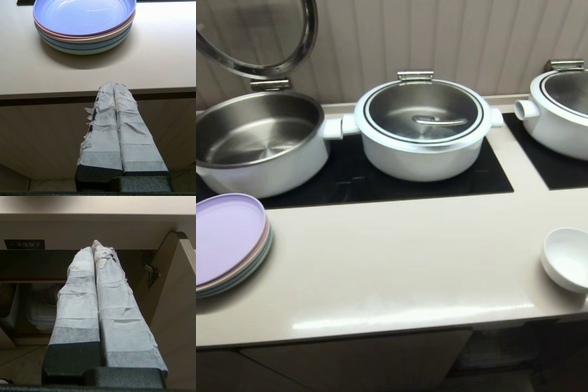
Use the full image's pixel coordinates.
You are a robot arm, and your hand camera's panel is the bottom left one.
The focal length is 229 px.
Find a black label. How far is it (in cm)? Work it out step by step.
Location: (24, 244)
Opposite edges: (5, 244), (44, 244)
Size in the image = 44 - 5 = 39 px
True size ≈ 7.0 cm
Depth = focal length × true size / size in the image = 229 × 7.0 / 39 = 41.1 cm
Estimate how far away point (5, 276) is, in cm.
77.9
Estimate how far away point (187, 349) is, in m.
0.372
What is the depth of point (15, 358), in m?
1.194
